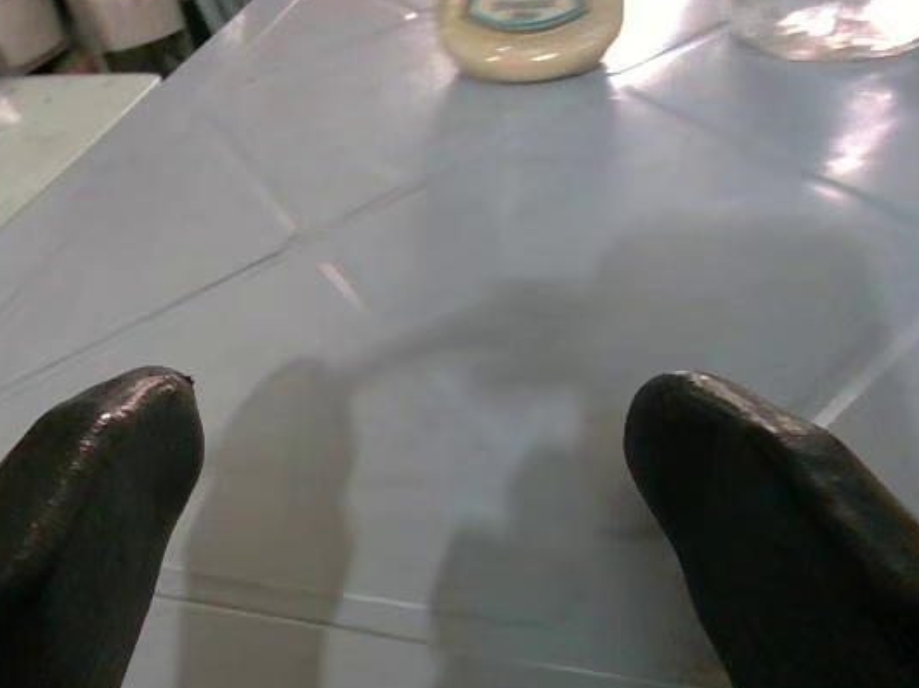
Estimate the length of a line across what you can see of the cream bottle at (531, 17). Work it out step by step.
True size ~ 5.6 cm
Edges: (437, 17), (621, 17)
Size in the image = 621 - 437 = 184 px
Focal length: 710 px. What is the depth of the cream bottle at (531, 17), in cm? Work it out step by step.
Depth = focal length * true size / size in the image = 710 * 5.6 / 184 = 21.6 cm
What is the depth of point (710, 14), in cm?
24.6
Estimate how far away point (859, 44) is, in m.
0.21
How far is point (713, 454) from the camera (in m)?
0.08
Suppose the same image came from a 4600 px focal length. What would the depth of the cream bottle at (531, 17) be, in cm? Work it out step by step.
Depth = focal length * true size / size in the image = 4600 * 5.6 / 184 = 140.0 cm
